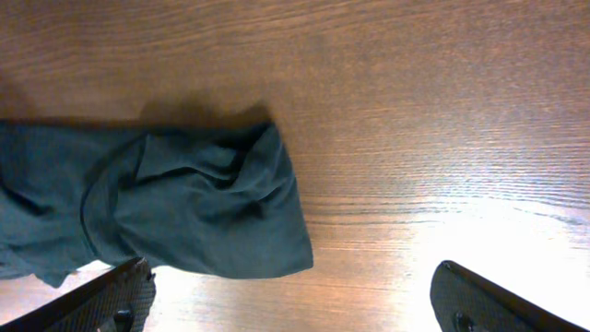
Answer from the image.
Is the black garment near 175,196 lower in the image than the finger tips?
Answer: No.
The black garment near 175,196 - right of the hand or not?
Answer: No.
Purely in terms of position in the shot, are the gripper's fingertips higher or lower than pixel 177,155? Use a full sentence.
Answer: In the shot, the gripper's fingertips appear lower than pixel 177,155.
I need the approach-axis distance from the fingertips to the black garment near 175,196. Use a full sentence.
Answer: The black garment near 175,196 lies ahead of the gripper tips, along the gripper axis, by 185 millimetres.
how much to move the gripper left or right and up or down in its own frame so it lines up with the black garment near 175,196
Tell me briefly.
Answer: Move the gripper 118 millimetres left and 81 millimetres down.
